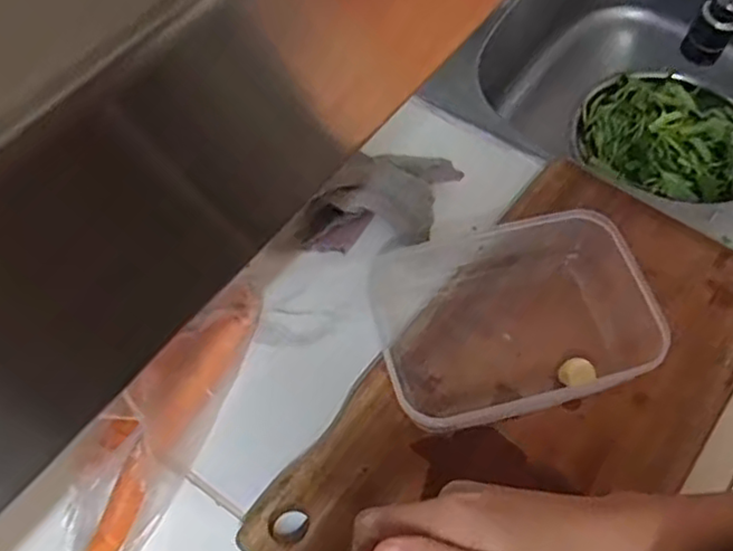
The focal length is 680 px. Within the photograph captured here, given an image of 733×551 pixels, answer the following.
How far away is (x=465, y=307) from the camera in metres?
0.536

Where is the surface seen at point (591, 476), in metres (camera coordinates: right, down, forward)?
(0.160, 0.143, 0.467)

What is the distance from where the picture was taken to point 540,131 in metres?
0.944

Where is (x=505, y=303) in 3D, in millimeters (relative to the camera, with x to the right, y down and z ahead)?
(111, 23, 537)

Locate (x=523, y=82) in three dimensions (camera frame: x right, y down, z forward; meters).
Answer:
(0.216, -0.264, 0.935)

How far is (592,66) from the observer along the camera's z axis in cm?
96.6

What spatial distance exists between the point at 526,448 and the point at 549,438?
19mm

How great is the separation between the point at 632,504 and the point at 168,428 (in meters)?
0.330

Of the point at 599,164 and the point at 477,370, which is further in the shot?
the point at 599,164

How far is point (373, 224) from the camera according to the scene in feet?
1.926

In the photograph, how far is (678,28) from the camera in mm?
950

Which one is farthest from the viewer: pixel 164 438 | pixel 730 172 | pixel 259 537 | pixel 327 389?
pixel 730 172

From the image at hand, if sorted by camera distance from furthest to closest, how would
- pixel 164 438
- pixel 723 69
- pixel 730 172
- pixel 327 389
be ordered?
pixel 723 69
pixel 730 172
pixel 327 389
pixel 164 438

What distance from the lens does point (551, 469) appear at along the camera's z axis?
0.470m

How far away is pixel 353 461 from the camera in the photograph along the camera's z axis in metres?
0.475

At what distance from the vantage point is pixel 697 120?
769mm

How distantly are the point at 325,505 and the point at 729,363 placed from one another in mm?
321

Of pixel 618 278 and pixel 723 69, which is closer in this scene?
pixel 618 278

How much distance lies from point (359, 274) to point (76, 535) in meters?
0.286

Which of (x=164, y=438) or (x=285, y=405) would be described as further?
(x=285, y=405)

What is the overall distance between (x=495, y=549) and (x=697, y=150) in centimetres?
60.9

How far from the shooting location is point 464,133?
0.674 metres

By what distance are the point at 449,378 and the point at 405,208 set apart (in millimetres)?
157
